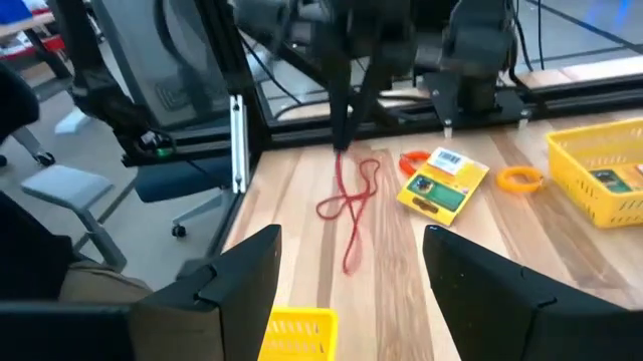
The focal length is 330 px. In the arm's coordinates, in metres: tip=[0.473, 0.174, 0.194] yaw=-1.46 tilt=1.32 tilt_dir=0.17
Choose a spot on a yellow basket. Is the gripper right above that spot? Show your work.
Yellow basket: pixel (599, 146)
Going straight down, the gripper lands: below the image
Gap right in the image ≈ 0.278 m
Gap up in the image ≈ 0.250 m
Image right, in the arm's axes = (cos(yaw), sin(yaw)) = (cos(-1.46), sin(-1.46)) = (0.111, -0.994)
Image up, in the arm's axes = (-sin(yaw), cos(yaw)) = (0.994, 0.111)
Move = gap right × image right + gap up × image up = 0.278 × (0.111, -0.994) + 0.250 × (0.994, 0.111) = (0.279, -0.249) m
Goal = tip + move = (0.473, 0.174) + (0.279, -0.249) = (0.752, -0.075) m
Length of the move = √(0.279² + (-0.249)²) = 0.374 m
Lined up (within 0.02 m)? 0.374 ≥ 0.02, so no
